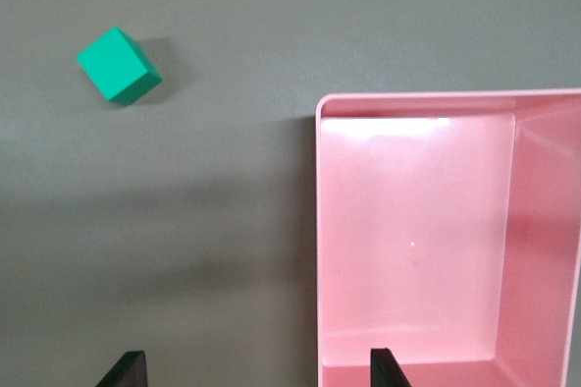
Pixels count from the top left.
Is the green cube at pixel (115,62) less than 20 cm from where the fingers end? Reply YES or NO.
NO

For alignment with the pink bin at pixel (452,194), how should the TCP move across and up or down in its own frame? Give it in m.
0.21 m right / 0.05 m up.

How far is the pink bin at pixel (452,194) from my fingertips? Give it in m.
Roughly 0.35 m.

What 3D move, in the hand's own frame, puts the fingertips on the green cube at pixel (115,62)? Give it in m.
0.14 m left / 0.18 m up / 0.21 m forward.

